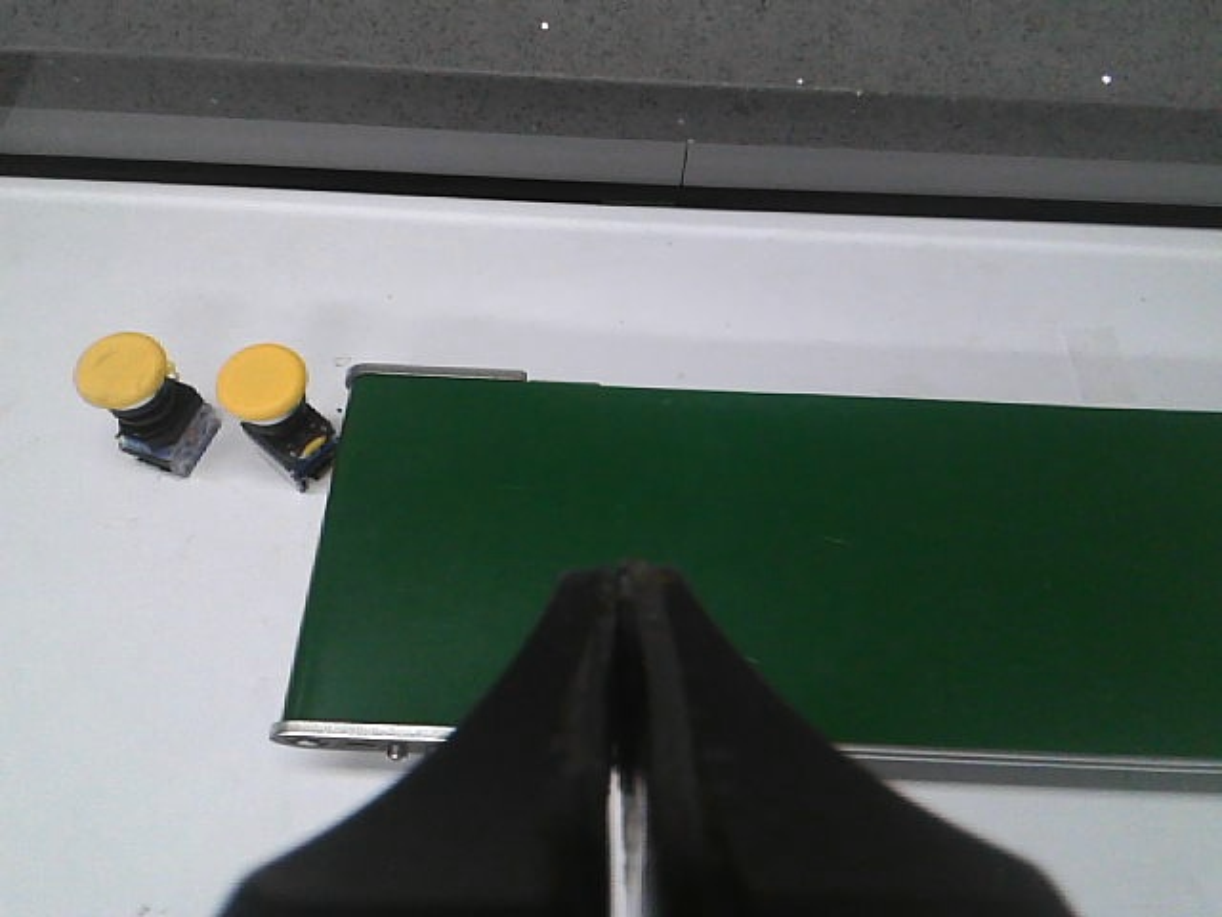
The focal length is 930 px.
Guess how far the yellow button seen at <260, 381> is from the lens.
Somewhere near 40.2 cm.
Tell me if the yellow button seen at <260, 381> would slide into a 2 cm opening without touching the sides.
No.
